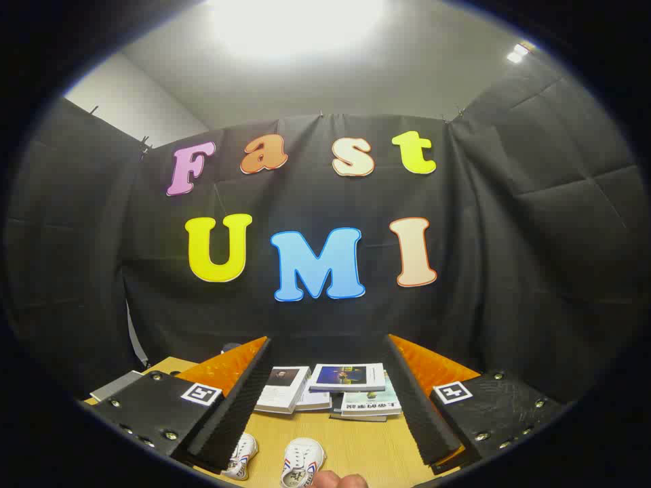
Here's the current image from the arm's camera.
distance from camera to the point at column 348, row 280: 85.4 cm
camera-to-point at column 184, row 329 distance: 86.3 cm
the point at column 241, row 221 distance from viewpoint: 93.9 cm
the point at column 464, row 135 distance from lens: 85.7 cm
the point at column 250, row 171 z distance from camera: 99.3 cm
range the point at column 283, row 390 to the point at column 241, row 221: 78.8 cm
